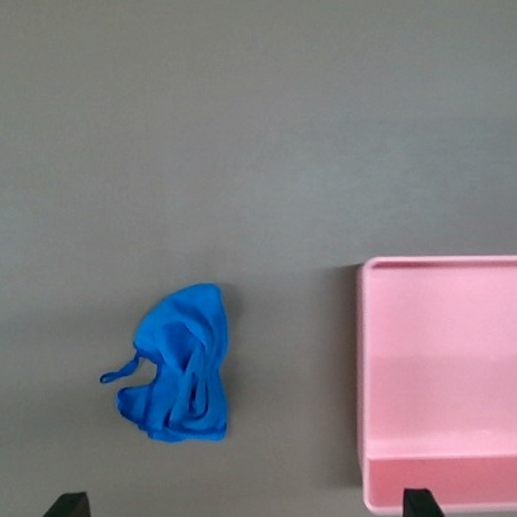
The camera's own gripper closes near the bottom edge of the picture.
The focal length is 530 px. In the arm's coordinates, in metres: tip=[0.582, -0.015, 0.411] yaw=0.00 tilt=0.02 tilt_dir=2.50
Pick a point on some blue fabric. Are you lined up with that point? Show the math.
Blue fabric: pixel (179, 406)
Spot straight below the gripper: (273, 321)
Gap right in the picture ≈ -0.094 m
Gap up in the picture ≈ -0.078 m
Picture right, in the arm's axes = (cos(yaw), sin(yaw)) = (cos(0.00), sin(0.00)) = (1.000, 0.000)
Picture up, in the arm's axes = (-sin(yaw), cos(yaw)) = (0.000, 1.000)
Move = gap right × picture right + gap up × picture up = -0.094 × (1.000, 0.000) + (-0.078) × (0.000, 1.000) = (-0.094, -0.078) m
Target = tip + move = (0.582, -0.015) + (-0.094, -0.078) = (0.488, -0.093) m
Length of the move = √((-0.094)² + (-0.078)²) = 0.122 m
Lined up (within 0.02 m)? 0.122 ≥ 0.02, so no
